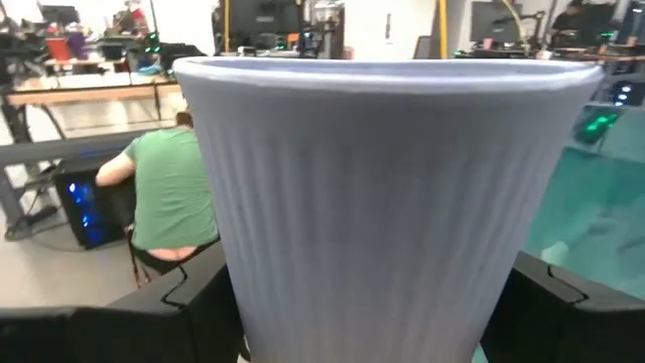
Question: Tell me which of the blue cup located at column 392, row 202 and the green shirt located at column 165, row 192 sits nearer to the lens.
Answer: blue cup

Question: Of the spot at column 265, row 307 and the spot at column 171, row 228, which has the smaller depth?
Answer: spot at column 265, row 307

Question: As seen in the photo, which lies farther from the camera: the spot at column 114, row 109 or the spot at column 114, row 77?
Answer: spot at column 114, row 109

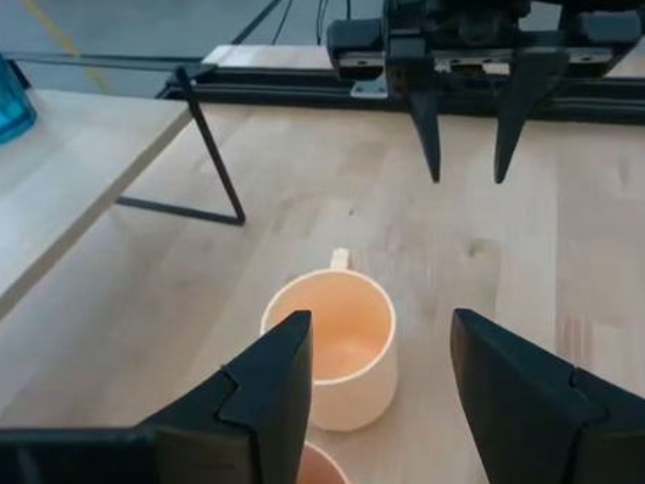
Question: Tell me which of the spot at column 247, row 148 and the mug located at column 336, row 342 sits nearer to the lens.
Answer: mug located at column 336, row 342

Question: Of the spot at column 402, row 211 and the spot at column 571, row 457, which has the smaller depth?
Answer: spot at column 571, row 457

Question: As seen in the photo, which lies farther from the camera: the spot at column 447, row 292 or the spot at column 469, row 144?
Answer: spot at column 469, row 144

